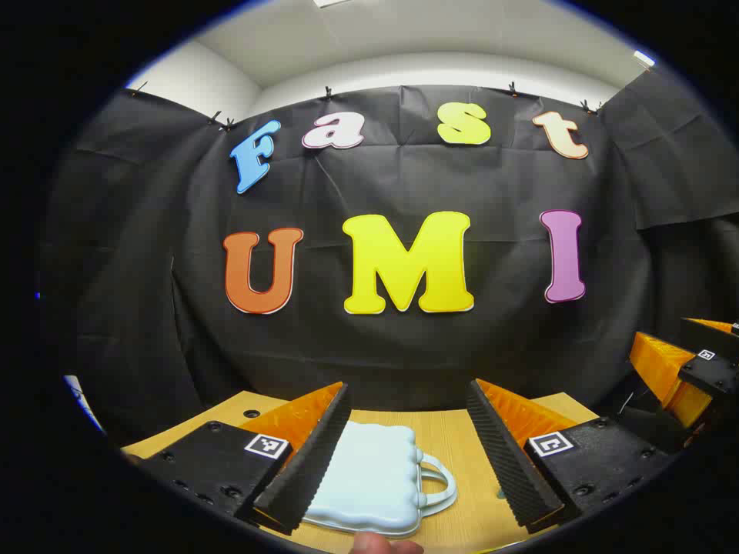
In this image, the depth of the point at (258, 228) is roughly 0.71 m.
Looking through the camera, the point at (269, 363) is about 0.67 m away.
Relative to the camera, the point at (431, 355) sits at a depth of 0.58 m.
